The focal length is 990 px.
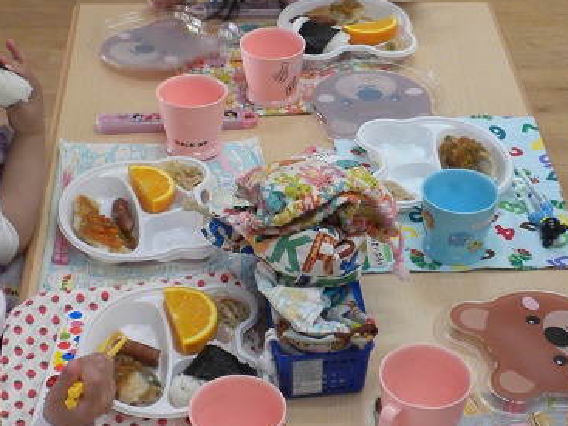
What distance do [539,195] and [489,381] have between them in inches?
13.0

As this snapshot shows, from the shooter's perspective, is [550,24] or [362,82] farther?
[550,24]

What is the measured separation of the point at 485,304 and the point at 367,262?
15 cm

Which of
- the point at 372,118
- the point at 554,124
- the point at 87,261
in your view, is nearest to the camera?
the point at 87,261

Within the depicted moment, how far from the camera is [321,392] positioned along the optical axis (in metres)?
1.06

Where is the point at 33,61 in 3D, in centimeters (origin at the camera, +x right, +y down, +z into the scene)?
(-72, -44, 291)

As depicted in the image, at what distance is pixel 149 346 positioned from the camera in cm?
111

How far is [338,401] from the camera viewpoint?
106cm

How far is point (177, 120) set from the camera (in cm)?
136

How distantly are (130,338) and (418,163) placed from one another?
19.1 inches

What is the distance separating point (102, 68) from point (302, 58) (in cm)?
32

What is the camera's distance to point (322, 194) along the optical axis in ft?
3.46

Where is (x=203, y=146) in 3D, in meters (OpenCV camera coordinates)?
(-0.11, -0.09, 1.39)

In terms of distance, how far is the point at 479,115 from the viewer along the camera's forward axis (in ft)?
4.83

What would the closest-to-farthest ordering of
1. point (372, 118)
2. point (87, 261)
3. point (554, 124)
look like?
point (87, 261) < point (372, 118) < point (554, 124)

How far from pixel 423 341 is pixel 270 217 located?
233 millimetres

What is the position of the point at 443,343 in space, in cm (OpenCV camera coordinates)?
(18, 15, 112)

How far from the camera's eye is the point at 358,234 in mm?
1077

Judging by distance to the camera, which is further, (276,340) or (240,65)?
(240,65)

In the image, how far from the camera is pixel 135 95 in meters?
1.52

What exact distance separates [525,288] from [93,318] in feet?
1.68

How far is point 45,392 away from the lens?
3.49 feet

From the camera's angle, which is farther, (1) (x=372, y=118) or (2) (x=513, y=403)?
(1) (x=372, y=118)
